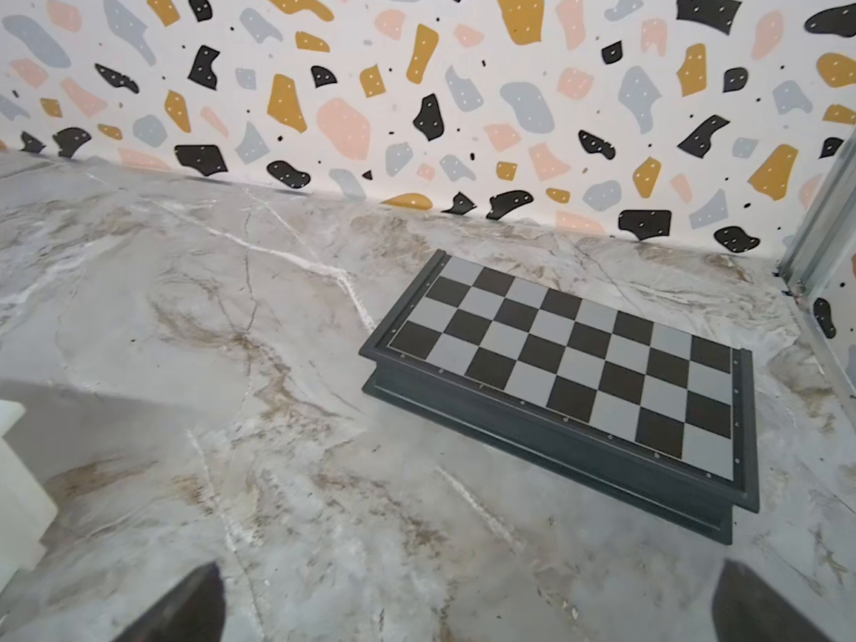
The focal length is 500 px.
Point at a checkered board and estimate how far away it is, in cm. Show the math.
Pixel: (632, 387)
Edges: (384, 324), (753, 444)
Size in pixels = √((753 − 384)² + (444 − 324)²) = 388 px
Physical size ≈ 24.4 cm
Depth = focal length × physical size / size in pixels = 500 × 24.4 / 388 = 31.4 cm
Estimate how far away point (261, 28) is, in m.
0.473
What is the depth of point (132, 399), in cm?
32.9
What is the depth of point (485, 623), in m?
0.251
